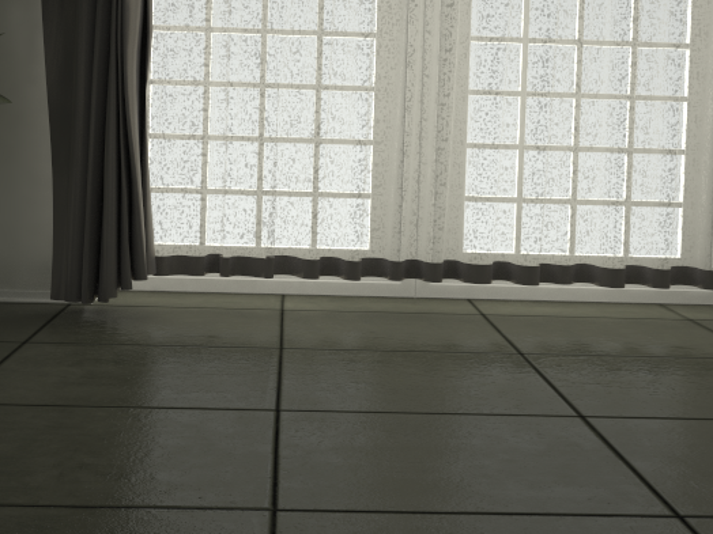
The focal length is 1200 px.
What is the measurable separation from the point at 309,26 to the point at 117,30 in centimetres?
59

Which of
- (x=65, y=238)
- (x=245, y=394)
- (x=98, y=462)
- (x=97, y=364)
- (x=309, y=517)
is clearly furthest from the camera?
(x=65, y=238)

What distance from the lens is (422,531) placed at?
65.9 inches

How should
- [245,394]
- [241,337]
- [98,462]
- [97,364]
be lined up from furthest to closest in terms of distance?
[241,337], [97,364], [245,394], [98,462]

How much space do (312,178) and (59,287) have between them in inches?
30.1

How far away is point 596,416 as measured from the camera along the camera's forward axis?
2.36m

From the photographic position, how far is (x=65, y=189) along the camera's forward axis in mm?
3291

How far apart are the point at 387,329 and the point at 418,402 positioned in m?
0.83

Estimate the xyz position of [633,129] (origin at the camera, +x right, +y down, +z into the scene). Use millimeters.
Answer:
(796, -395, 3444)

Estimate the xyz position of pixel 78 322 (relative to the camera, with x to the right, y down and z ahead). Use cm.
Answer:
(-73, 15, 319)

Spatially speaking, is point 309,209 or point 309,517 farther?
point 309,209

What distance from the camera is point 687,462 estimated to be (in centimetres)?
206

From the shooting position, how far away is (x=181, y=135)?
3.42 metres

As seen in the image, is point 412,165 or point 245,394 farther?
point 412,165

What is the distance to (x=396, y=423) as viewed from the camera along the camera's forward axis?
2.25 meters

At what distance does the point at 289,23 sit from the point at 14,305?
1126mm

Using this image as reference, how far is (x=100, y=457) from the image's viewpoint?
6.46ft

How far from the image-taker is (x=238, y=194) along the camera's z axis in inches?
136

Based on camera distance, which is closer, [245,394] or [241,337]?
[245,394]

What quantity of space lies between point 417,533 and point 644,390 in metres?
1.08

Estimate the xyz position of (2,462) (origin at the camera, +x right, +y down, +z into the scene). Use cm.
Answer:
(-56, 31, 192)

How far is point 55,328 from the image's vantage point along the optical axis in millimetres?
3098

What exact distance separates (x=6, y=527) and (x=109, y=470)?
0.93 ft
